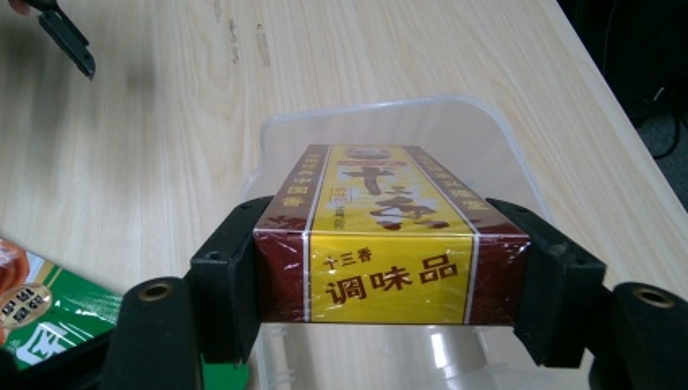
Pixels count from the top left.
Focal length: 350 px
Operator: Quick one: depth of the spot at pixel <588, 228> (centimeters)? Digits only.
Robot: 27.2
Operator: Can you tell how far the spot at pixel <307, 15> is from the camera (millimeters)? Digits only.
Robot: 328
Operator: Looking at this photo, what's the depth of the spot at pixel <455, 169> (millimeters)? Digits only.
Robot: 218
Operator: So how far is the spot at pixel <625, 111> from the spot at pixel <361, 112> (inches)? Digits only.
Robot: 52.5
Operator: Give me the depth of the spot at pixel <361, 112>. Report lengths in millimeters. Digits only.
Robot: 180
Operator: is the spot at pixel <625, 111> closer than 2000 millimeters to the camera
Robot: yes
